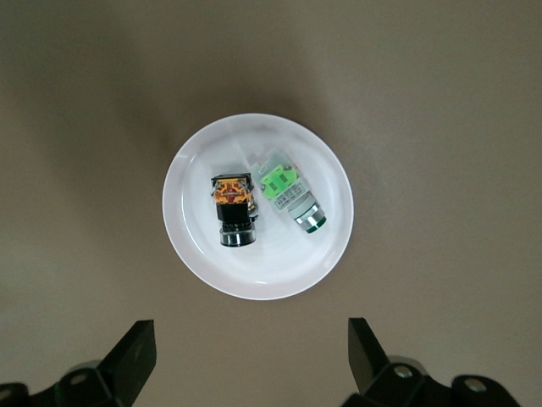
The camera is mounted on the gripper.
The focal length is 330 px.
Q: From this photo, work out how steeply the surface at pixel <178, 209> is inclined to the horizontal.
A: approximately 28 deg
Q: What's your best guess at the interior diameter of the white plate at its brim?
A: approximately 6.9 in
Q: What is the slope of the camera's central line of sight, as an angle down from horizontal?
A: approximately 74 deg
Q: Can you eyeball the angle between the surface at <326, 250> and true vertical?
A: approximately 68 deg
